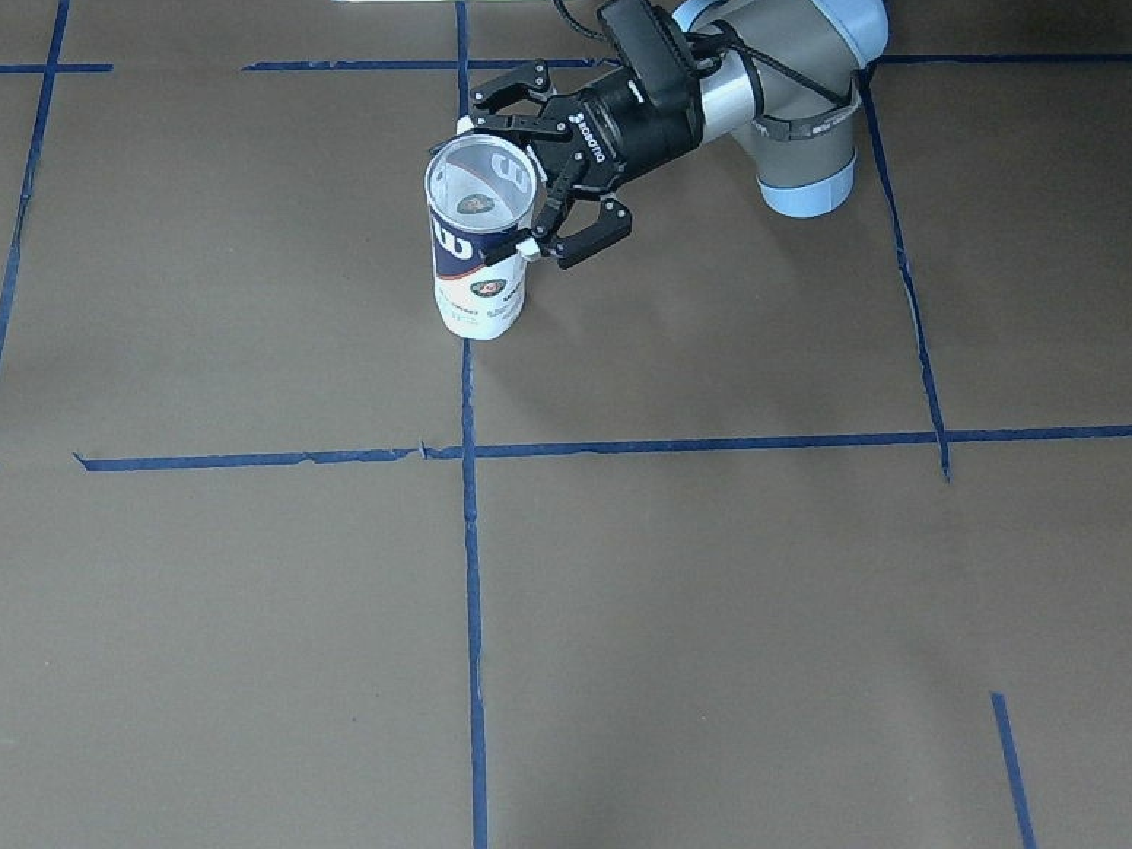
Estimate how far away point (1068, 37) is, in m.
1.054
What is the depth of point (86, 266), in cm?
88.6
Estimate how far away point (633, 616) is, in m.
0.786
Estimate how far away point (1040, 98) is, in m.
1.013
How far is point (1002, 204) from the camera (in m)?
0.960
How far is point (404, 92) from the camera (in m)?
0.979
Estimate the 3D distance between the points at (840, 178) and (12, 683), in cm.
73.6
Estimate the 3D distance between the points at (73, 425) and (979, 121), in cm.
88.7
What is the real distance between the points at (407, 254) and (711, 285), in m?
0.276
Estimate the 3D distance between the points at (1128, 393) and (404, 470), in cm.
63.3
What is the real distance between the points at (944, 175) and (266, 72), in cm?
66.4
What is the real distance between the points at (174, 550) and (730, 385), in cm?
47.6
